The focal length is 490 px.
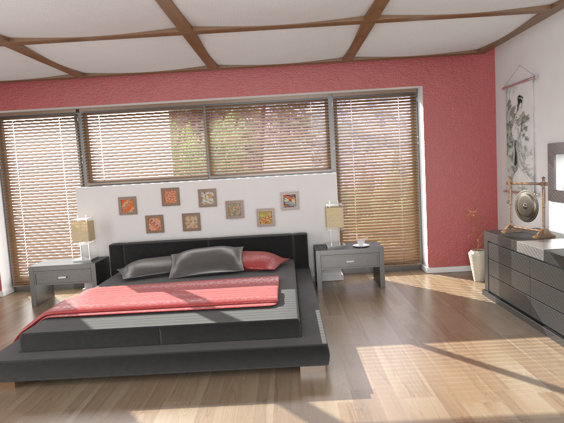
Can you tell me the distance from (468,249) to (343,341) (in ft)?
8.62

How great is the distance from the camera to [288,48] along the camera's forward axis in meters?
4.25

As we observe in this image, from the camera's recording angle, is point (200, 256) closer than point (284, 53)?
No

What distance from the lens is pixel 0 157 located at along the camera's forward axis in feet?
18.7

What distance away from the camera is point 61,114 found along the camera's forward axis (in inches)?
222

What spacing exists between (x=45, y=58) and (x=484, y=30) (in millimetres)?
3787

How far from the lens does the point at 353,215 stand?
224 inches

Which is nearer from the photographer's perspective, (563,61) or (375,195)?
(563,61)

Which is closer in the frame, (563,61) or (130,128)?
(563,61)

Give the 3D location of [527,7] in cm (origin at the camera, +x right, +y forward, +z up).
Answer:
(184, 366, 153)

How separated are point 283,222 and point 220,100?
5.15ft

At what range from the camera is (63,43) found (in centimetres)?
385

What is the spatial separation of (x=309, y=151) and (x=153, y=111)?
1.87m

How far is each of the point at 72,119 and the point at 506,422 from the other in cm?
527

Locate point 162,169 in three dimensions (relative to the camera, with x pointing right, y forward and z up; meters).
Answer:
(-1.40, 5.73, 0.49)

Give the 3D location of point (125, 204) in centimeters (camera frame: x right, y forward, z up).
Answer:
(-173, 542, 8)

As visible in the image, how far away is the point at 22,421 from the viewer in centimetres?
267

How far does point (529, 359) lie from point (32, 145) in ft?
17.7

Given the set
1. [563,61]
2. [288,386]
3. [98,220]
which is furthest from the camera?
[98,220]

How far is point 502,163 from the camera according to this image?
5312 mm

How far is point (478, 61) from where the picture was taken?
17.6 ft

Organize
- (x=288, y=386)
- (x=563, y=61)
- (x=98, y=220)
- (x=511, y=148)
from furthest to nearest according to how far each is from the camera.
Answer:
1. (x=98, y=220)
2. (x=511, y=148)
3. (x=563, y=61)
4. (x=288, y=386)

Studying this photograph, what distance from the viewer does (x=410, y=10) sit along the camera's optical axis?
352 centimetres
